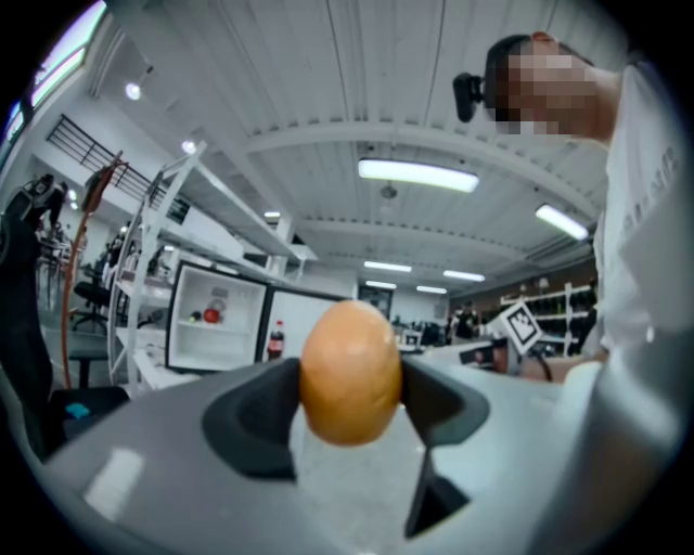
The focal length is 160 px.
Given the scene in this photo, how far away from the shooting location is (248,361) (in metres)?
0.702

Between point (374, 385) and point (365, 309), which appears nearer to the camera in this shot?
point (374, 385)

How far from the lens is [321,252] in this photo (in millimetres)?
4698

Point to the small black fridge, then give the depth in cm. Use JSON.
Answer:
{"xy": [215, 320], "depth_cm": 65.8}

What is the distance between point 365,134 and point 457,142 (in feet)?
2.684

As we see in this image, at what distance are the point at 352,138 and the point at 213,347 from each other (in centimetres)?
190.1

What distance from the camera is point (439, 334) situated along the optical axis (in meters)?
5.089

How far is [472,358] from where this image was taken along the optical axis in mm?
183

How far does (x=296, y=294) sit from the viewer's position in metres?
0.740

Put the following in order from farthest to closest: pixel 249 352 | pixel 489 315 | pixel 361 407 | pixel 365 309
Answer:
pixel 489 315
pixel 249 352
pixel 365 309
pixel 361 407

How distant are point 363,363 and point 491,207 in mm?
2947

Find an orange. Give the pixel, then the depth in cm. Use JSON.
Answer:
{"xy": [349, 372], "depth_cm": 6.9}

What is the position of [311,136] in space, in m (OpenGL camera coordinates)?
(-0.345, 1.347, -1.246)

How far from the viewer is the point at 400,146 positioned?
139.4 cm

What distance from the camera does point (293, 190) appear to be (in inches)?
93.36

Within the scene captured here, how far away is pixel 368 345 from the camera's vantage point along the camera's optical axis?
0.247ft

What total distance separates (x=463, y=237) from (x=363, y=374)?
141.81 inches

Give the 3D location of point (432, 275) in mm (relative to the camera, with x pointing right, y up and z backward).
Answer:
(2605, 62, -4756)

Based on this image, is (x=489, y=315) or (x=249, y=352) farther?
(x=489, y=315)
